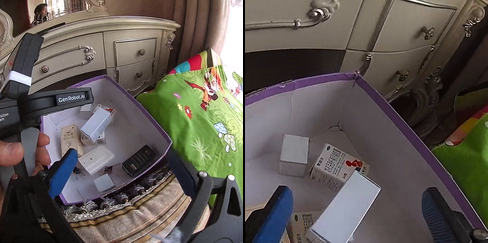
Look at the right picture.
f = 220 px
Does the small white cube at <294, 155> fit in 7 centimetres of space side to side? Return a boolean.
true
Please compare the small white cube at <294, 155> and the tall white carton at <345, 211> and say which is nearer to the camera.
the tall white carton
